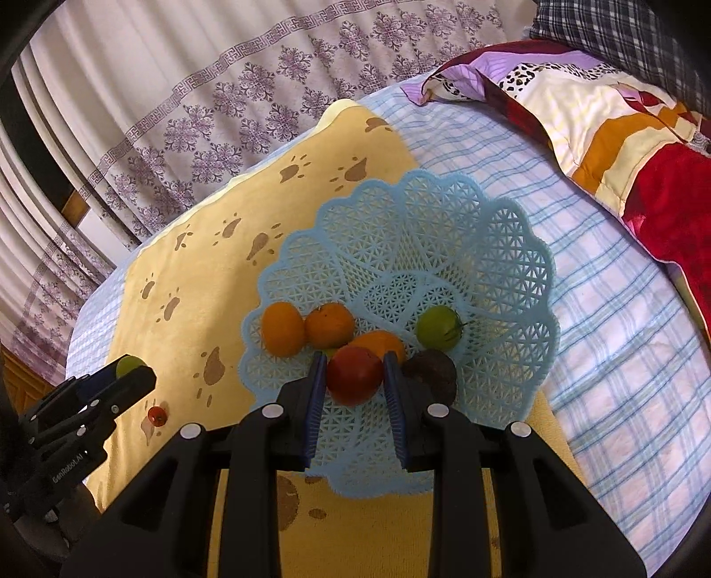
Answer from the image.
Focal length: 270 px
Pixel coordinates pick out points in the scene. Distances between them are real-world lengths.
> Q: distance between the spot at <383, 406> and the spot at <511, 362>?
Best guess: 3.5 in.
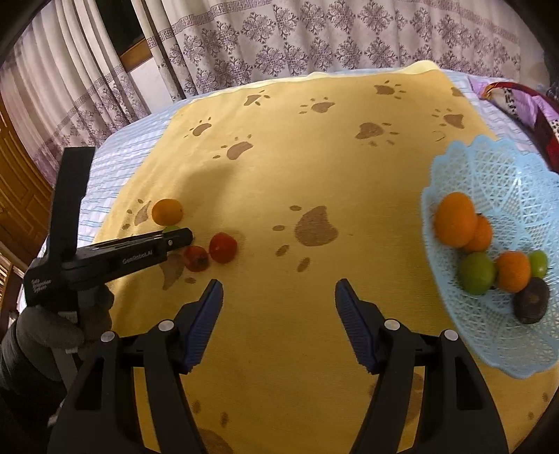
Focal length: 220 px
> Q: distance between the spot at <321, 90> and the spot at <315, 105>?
Best guess: 2.4 in.
